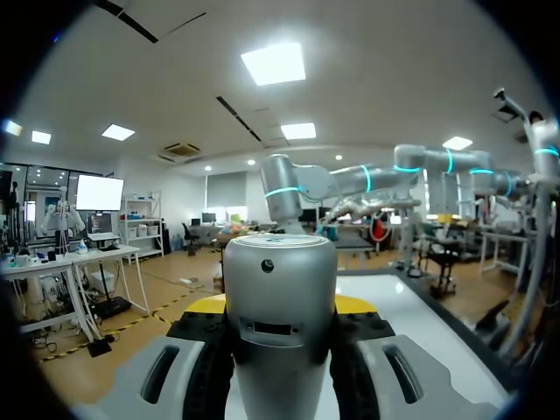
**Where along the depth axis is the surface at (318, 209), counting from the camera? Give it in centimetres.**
491.1

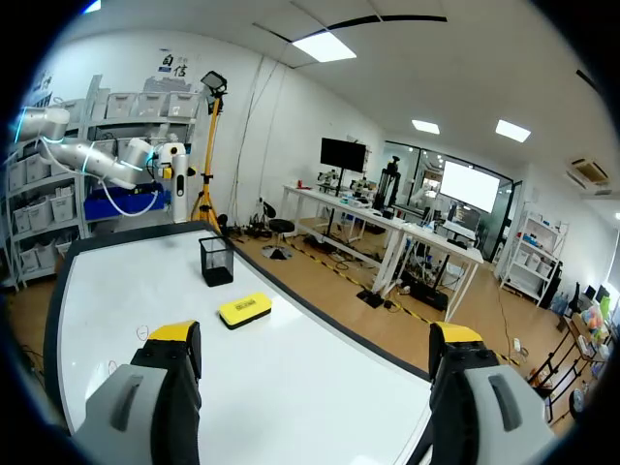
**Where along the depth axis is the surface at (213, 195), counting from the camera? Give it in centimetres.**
237.5

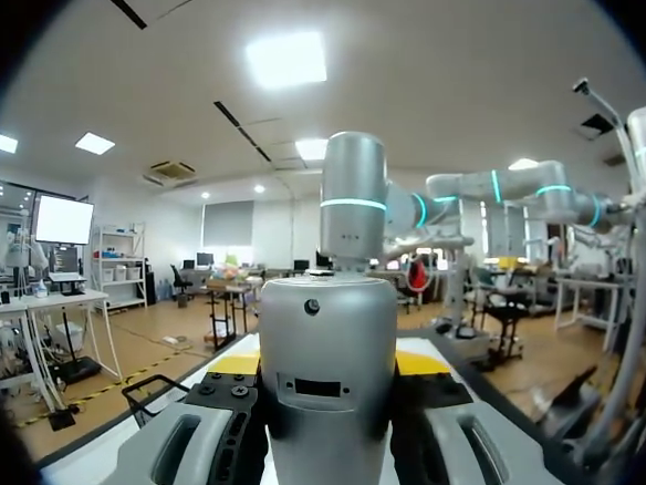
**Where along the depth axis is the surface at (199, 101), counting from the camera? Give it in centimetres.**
186.7

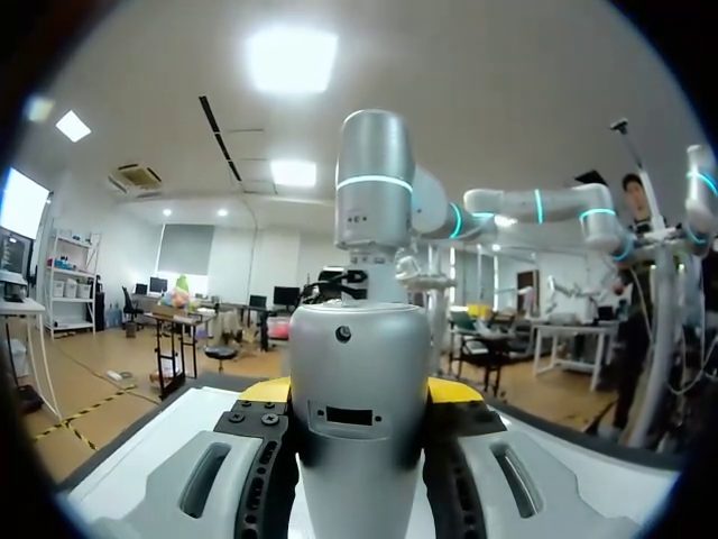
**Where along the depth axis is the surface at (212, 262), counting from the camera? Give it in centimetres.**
419.1

